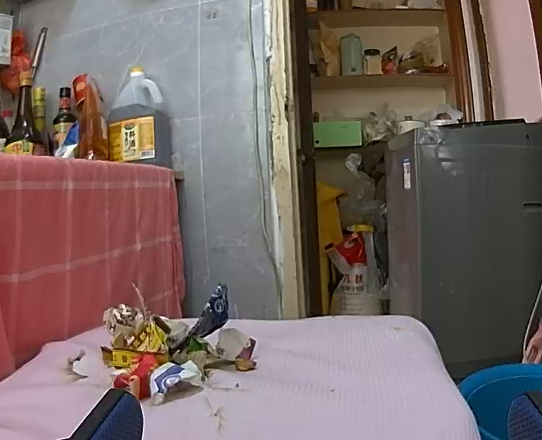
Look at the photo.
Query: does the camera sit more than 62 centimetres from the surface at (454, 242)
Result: yes
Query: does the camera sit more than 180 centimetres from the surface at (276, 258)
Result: no
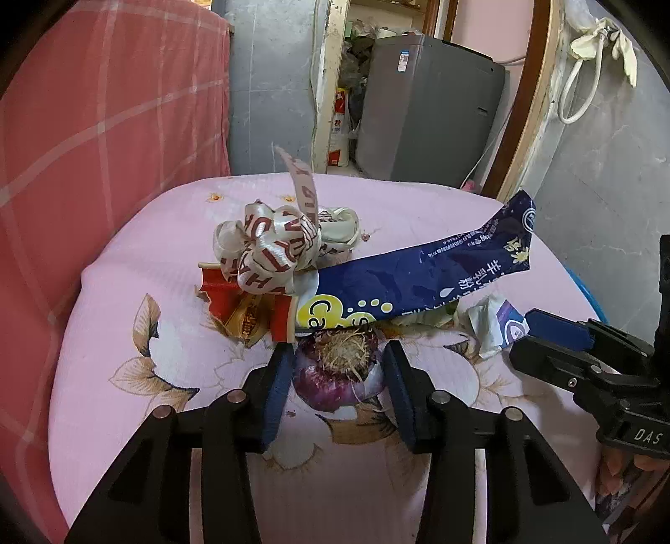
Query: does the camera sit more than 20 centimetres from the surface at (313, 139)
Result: yes
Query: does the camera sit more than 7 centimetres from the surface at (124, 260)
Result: yes
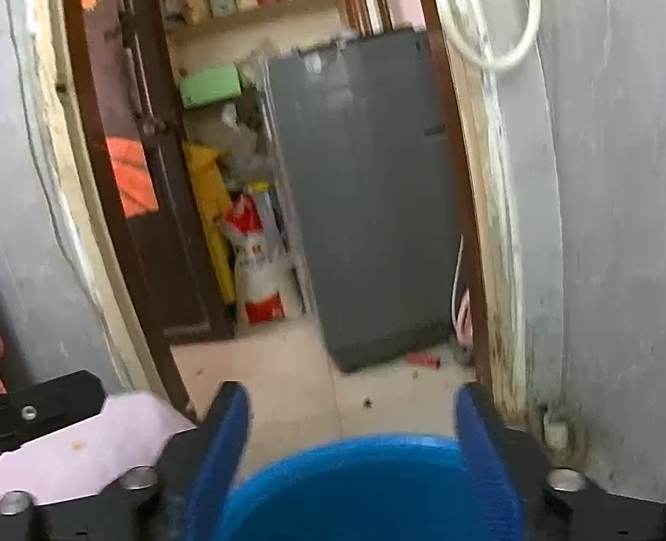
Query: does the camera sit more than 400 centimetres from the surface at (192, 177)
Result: no
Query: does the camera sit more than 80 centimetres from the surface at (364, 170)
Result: yes
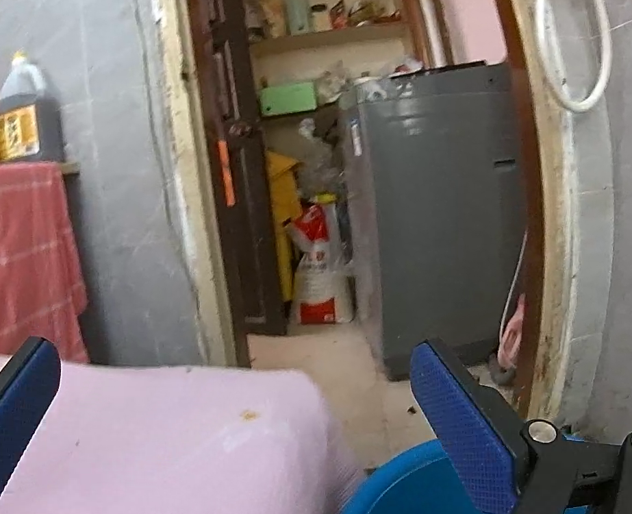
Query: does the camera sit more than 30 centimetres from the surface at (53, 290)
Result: yes
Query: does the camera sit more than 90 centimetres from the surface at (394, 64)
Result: yes
